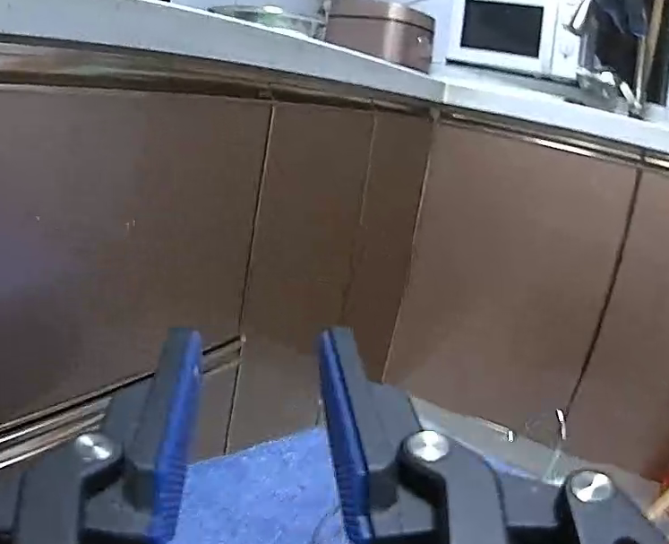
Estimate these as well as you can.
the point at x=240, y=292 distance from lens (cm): 68
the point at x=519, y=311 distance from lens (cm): 113
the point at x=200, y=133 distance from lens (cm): 52
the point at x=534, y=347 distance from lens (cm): 113
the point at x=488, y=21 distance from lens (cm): 150
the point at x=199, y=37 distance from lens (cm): 46
